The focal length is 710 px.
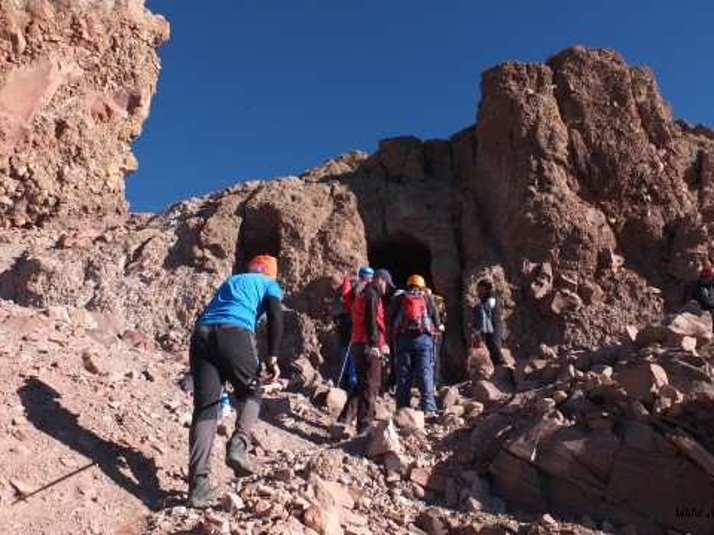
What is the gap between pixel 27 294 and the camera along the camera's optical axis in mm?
10145

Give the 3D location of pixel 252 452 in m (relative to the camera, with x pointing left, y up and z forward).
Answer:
(0.90, -1.58, 6.08)

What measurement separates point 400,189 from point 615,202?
12.1ft

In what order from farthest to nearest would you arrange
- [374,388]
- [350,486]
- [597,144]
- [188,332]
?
1. [597,144]
2. [188,332]
3. [374,388]
4. [350,486]

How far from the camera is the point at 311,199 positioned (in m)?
12.2

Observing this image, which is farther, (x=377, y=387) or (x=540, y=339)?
(x=540, y=339)

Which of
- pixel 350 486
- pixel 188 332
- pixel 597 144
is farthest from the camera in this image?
pixel 597 144

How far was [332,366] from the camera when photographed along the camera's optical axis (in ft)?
33.9

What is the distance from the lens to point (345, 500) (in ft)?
16.2

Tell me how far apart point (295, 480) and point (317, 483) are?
21cm

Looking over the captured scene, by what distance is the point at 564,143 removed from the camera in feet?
39.4

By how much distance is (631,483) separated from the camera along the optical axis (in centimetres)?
495

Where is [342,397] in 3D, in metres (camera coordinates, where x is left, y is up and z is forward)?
(0.16, -1.49, 8.13)

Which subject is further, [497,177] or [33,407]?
[497,177]

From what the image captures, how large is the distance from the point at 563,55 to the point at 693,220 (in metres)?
3.93

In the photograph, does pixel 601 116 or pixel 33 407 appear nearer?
pixel 33 407

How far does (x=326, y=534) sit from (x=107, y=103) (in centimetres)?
1150

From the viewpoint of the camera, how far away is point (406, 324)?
7545 millimetres

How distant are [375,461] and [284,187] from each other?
756 cm

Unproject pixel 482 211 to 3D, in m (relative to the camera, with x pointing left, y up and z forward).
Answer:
(-2.21, 0.98, 12.48)

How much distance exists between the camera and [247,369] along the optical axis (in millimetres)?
5320

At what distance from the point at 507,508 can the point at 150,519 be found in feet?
8.24

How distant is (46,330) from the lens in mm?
7256
